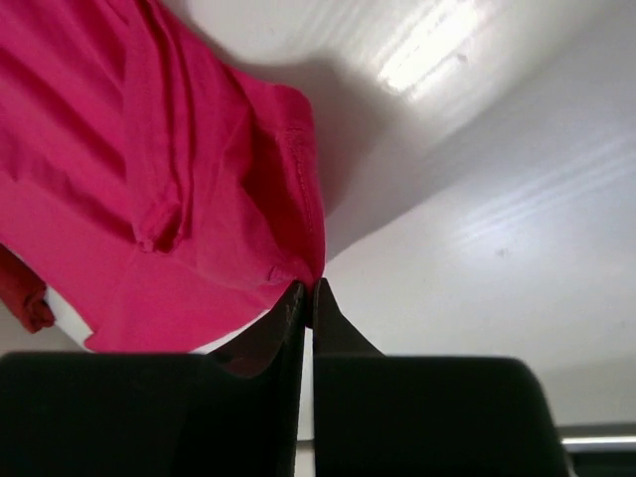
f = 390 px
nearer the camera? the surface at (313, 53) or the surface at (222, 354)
the surface at (222, 354)
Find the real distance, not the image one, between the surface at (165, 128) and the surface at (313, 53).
10.0 cm
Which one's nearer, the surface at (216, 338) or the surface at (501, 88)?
the surface at (501, 88)
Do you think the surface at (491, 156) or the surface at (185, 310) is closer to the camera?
the surface at (491, 156)
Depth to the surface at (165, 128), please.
21.8 cm
